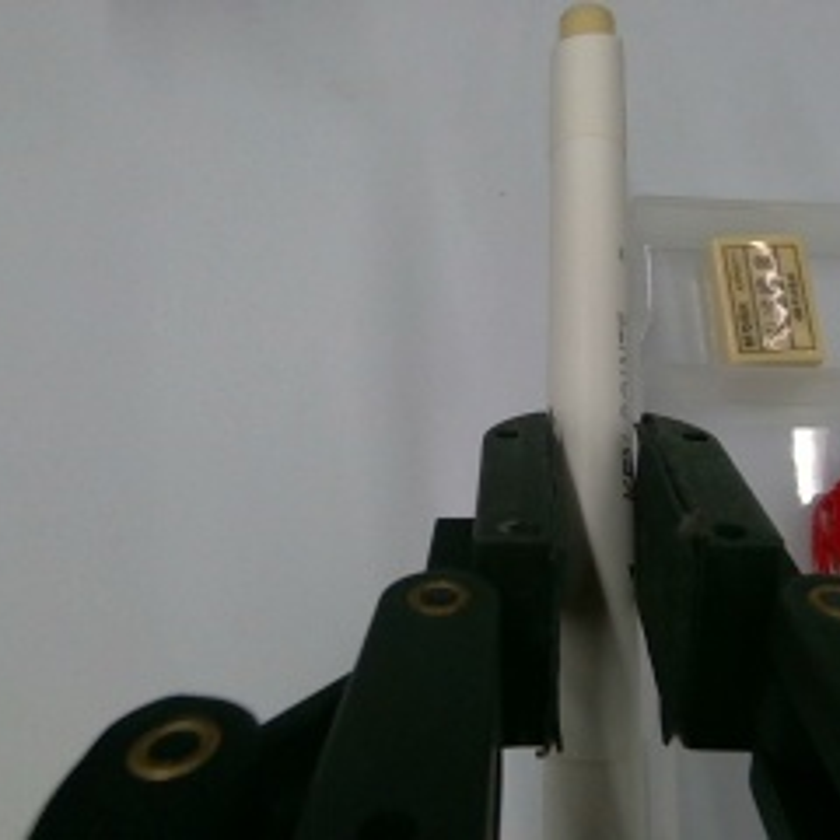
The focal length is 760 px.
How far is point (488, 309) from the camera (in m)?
0.19
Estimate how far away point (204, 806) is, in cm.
5.1
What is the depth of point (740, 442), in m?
0.18
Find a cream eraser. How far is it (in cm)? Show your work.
Pixel: (768, 327)
Edge pixels: (715, 299), (813, 299)
Apparent span = 813 - 715 = 98 px
Actual span ≈ 2.3 cm
Distance from the camera = focal length × actual span / apparent span = 760 × 2.3 / 98 = 17.8 cm
